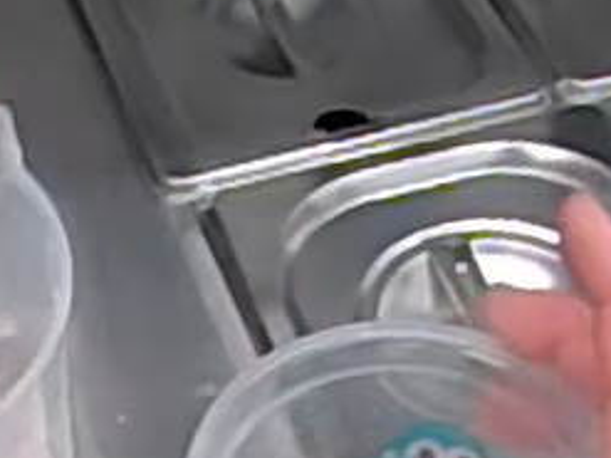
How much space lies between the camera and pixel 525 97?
669 millimetres

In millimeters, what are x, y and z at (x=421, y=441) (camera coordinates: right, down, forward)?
(27, 50, 404)

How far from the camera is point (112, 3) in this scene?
2.338 ft

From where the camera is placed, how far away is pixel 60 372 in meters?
0.67

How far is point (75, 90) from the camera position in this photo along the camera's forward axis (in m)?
0.68

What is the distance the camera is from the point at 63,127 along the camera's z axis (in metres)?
0.67

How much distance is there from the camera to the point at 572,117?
65.9 centimetres

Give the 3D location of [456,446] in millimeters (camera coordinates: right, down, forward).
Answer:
(35, 51, 402)

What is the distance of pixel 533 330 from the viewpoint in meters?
0.37

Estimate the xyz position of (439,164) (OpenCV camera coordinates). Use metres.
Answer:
(0.047, -0.023, 0.606)

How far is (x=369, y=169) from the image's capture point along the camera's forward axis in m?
0.61

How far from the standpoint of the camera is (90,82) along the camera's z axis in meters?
0.68
